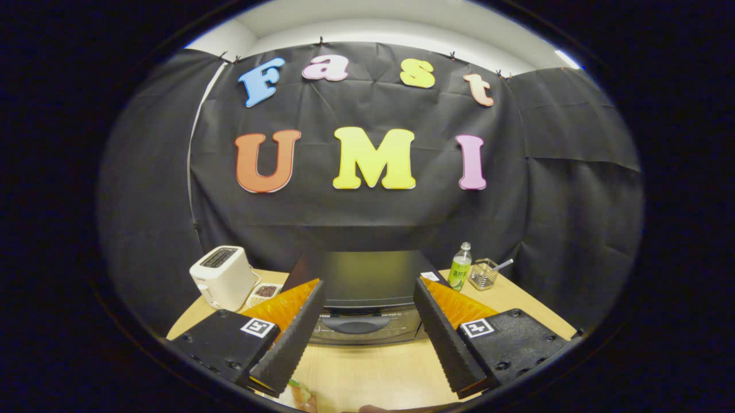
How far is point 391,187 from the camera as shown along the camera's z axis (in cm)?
75.0

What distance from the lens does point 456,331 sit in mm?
63

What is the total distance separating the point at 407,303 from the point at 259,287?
48.1cm

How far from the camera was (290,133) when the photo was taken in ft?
2.16

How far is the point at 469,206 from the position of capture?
2.642ft

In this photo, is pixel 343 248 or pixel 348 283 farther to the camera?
pixel 343 248

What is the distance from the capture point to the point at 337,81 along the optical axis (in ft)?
2.14

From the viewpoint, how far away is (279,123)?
64.2 cm

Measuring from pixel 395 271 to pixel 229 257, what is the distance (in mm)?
476

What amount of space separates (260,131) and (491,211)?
1202mm

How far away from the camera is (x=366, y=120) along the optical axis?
0.71m

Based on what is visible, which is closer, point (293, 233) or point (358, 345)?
point (358, 345)

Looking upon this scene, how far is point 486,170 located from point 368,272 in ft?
2.66

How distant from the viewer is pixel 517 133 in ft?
2.64

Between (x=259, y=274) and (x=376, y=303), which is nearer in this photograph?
(x=376, y=303)

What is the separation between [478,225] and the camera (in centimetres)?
82.4

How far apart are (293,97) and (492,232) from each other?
1.26 m

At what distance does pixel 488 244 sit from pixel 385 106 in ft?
3.14

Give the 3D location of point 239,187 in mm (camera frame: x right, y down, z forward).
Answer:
(-572, -105, 635)

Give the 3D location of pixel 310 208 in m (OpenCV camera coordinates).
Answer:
(-0.245, -0.003, 0.707)

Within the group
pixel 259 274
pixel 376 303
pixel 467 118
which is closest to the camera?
pixel 376 303

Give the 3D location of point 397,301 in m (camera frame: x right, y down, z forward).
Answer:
(0.043, 0.186, 0.285)

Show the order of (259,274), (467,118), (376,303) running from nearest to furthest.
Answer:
1. (376,303)
2. (259,274)
3. (467,118)
